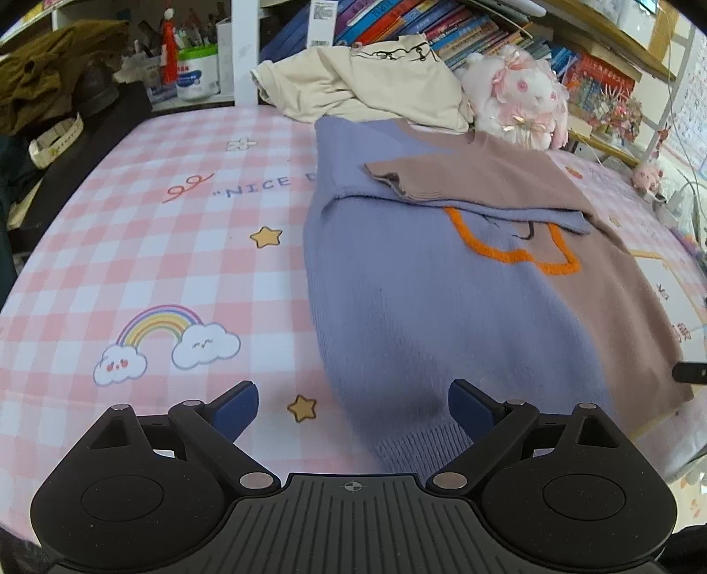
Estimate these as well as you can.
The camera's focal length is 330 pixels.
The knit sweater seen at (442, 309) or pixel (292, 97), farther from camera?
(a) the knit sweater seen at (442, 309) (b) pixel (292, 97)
b

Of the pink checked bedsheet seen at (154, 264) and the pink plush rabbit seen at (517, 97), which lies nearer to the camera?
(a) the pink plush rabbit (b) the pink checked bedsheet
b

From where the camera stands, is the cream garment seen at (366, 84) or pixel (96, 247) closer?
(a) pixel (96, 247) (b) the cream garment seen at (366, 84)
a

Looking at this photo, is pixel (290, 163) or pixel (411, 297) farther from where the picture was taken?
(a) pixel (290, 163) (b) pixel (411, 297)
a

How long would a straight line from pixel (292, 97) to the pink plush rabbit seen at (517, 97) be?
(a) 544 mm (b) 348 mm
b

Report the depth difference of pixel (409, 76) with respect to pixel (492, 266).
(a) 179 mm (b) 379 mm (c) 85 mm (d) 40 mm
a

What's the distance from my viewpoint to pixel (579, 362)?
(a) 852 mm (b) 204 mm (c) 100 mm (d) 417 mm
b

